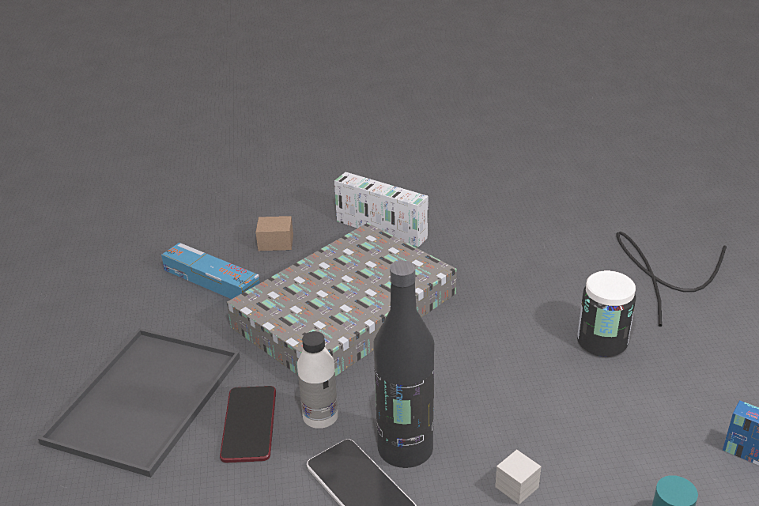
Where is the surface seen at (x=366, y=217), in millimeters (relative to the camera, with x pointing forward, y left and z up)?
(1627, 24, 65)

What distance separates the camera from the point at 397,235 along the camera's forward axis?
5.270 feet

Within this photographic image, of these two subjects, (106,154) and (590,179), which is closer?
(590,179)

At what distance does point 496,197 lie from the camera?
1732 mm

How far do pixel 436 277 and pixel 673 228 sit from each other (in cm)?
50.0

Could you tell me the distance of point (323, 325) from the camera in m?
1.336

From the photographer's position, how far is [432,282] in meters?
1.417

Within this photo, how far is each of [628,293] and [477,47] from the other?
4.126 feet

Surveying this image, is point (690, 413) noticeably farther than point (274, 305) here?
No

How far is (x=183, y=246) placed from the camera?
61.28 inches

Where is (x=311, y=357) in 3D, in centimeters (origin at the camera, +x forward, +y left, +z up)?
(117.2, 9.1, -14.0)

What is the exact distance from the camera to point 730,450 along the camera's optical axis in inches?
46.05

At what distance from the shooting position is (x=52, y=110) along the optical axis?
212.2 centimetres

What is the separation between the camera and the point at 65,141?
1.985 meters

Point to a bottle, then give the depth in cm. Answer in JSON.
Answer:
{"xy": [404, 376], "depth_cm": 107.6}

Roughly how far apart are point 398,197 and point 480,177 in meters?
0.294

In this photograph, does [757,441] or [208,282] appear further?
[208,282]

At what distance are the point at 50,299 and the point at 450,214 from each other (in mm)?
737
